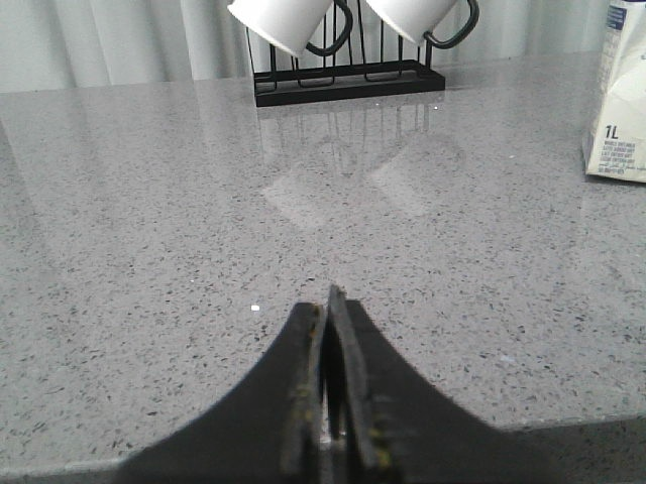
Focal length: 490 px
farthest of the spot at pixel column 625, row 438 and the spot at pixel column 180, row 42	The spot at pixel column 180, row 42
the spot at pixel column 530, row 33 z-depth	747 mm
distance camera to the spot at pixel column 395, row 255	272 mm
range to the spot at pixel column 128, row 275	270 mm
